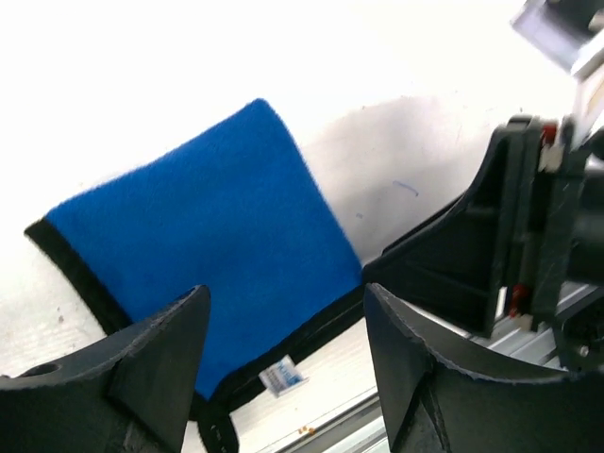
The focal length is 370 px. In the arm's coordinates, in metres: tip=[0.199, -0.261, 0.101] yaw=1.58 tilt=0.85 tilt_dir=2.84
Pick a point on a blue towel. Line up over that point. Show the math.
Blue towel: pixel (209, 255)
Where the gripper would land: (251, 266)
Gap right in the picture ≈ -0.024 m
Gap up in the picture ≈ 0.007 m
Picture right, in the arm's axes = (cos(yaw), sin(yaw)) = (cos(1.58), sin(1.58)) = (-0.009, 1.000)
Picture up, in the arm's axes = (-sin(yaw), cos(yaw)) = (-1.000, -0.009)
Move = gap right × picture right + gap up × picture up = -0.024 × (-0.009, 1.000) + 0.007 × (-1.000, -0.009) = (-0.007, -0.024) m
New position = tip + move = (0.199, -0.261) + (-0.007, -0.024) = (0.192, -0.285) m
Distance to move = √((-0.007)² + (-0.024)²) = 0.025 m
Lined up to begin with (within 0.02 m)? 0.025 ≥ 0.02, so no
